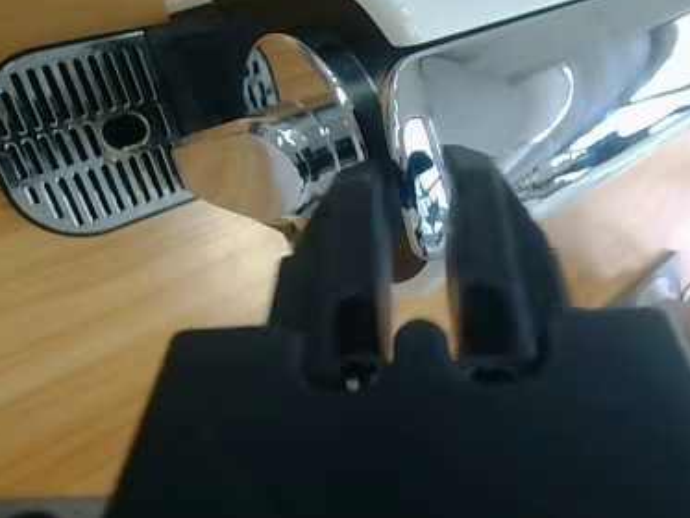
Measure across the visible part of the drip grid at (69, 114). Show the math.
True span ≈ 8.3 cm
Edge pixels: (50, 46), (104, 231)
Span in pixels = √((104 − 50)² + (231 − 46)²) = 193 px
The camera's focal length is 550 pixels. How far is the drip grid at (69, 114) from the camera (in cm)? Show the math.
Depth = focal length × true span ÷ span in pixels = 550 × 8.3 ÷ 193 = 23.7 cm
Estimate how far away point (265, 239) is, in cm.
33.6
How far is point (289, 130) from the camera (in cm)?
13.6
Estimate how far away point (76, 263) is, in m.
0.27
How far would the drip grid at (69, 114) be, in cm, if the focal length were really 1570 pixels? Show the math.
Depth = focal length × true span ÷ span in pixels = 1570 × 8.3 ÷ 193 = 67.5 cm
